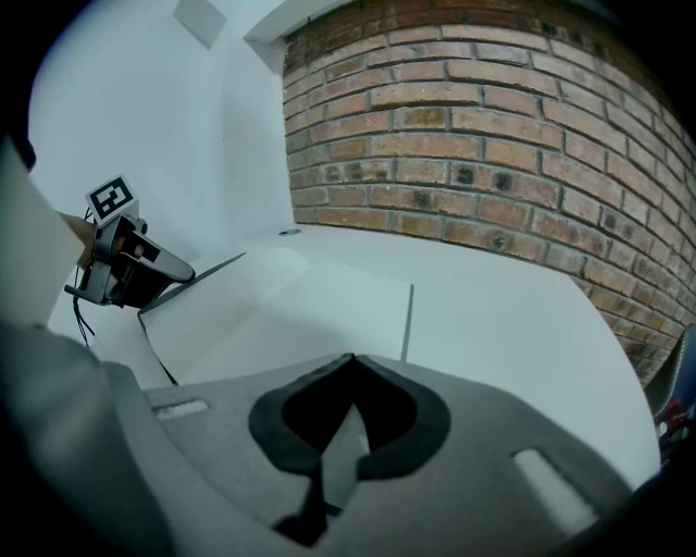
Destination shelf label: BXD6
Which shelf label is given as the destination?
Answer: The destination shelf label is BXD6.
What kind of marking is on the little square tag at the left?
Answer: It has a black and white blocky pattern, like a printed fiducial marker.
Along the viewing direction, how far away is pixel [249, 192]?
Answer: Roughly 41.6 centimetres.
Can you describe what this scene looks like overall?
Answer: A wide fisheye view shows a white table surface in front of a brick wall, with a plain white wall to the left. A grey gripper with dark jaws fills the bottom of the view, and another gripper-like device carrying a square black and white tag is at the left. A pale, flat panel with dark edges lies on the table.
The point near [293, 305] is how far from the camera?
Answer: Roughly 18.4 centimetres.
For this image, determine the depth of pixel [298, 125].
Answer: Roughly 38.5 centimetres.
